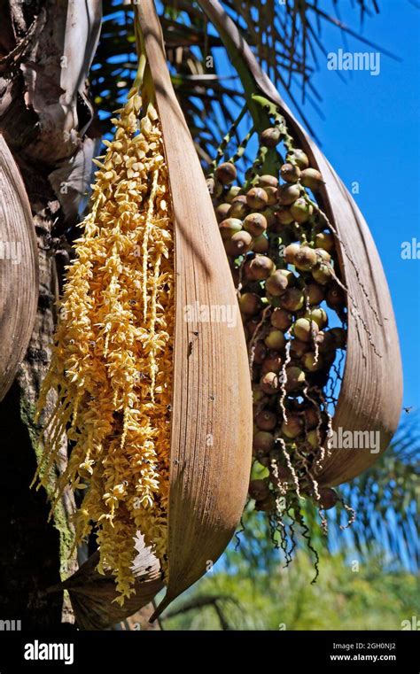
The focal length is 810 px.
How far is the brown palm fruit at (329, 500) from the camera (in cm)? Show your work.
Edge pixels: (327, 487), (327, 510)
Real size: about 3.7 cm
Size in pixels = 510 - 487 = 23 px
Distance from the camera = focal length * real size / size in pixels = 810 * 3.7 / 23 = 130.3 cm
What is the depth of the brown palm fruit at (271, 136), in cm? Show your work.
Edge pixels: (259, 138), (281, 138)
Real size: about 3.6 cm
Size in pixels = 281 - 259 = 22 px
Distance from the camera = focal length * real size / size in pixels = 810 * 3.6 / 22 = 132.5 cm
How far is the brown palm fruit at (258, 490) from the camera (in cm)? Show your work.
Edge pixels: (258, 479), (258, 501)
Real size: about 3.5 cm
Size in pixels = 501 - 479 = 22 px
Distance from the camera = focal length * real size / size in pixels = 810 * 3.5 / 22 = 128.9 cm
